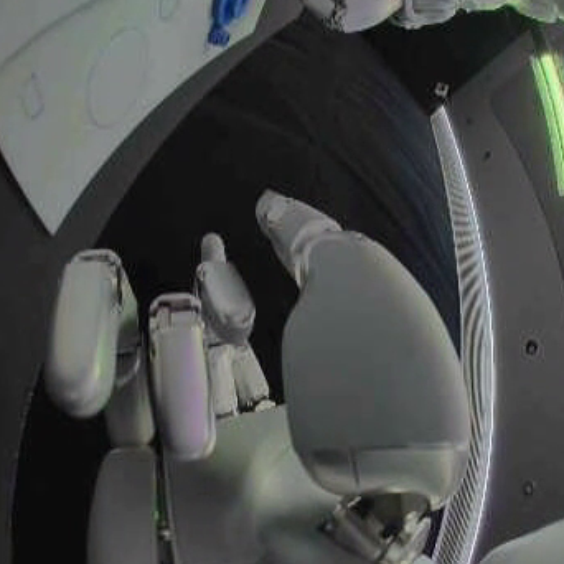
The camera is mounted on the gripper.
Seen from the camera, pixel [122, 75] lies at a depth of 110 millimetres.
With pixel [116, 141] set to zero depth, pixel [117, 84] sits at -37 millimetres.
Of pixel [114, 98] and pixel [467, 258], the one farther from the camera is pixel [467, 258].
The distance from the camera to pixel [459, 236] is 1668 millimetres.
